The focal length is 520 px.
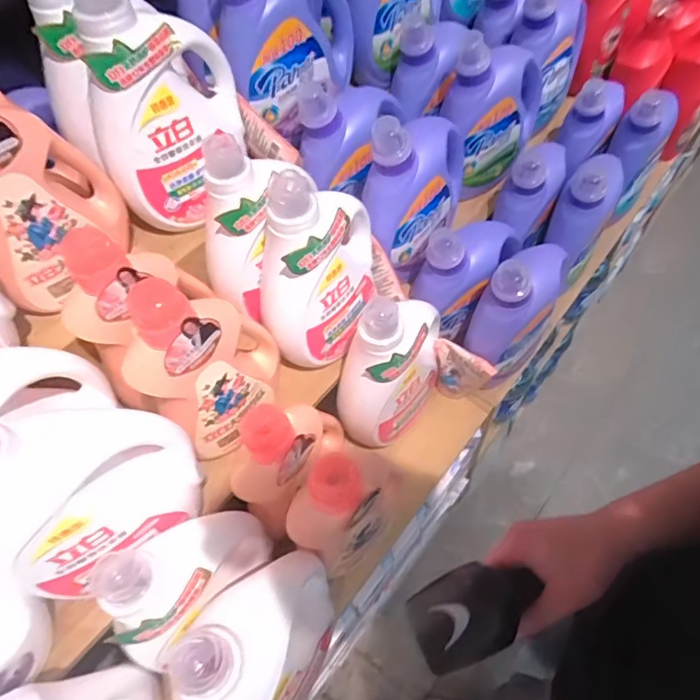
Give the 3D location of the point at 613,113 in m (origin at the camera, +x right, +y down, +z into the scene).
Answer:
(0.557, -0.499, 1.060)

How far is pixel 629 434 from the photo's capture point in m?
2.070

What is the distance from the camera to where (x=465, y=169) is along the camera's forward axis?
96.3 centimetres

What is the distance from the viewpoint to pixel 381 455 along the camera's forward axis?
2.868 feet

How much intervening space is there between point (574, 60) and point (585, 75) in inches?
11.82

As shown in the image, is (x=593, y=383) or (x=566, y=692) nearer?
(x=566, y=692)

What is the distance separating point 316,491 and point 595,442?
1826 mm

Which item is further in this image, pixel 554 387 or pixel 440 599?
pixel 554 387

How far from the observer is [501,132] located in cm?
93.8

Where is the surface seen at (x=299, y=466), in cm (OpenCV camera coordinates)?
(-6.2, 14.5, 65.0)

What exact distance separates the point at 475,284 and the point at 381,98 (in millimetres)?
343

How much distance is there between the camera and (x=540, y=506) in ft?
5.336

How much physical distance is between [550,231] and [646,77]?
515mm

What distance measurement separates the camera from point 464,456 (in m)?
0.977

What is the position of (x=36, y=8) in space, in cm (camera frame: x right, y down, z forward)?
(-37.7, -41.2, 65.1)

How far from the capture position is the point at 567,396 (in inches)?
79.67

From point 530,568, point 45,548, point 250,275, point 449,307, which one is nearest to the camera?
point 530,568

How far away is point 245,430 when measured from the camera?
1.951ft

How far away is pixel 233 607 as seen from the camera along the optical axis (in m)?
0.543

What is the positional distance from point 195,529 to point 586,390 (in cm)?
182.0

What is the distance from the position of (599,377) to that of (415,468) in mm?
1457

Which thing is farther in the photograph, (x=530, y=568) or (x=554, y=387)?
(x=554, y=387)

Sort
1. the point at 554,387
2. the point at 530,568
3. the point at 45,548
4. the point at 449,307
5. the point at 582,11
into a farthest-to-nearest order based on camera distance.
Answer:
1. the point at 554,387
2. the point at 582,11
3. the point at 449,307
4. the point at 45,548
5. the point at 530,568
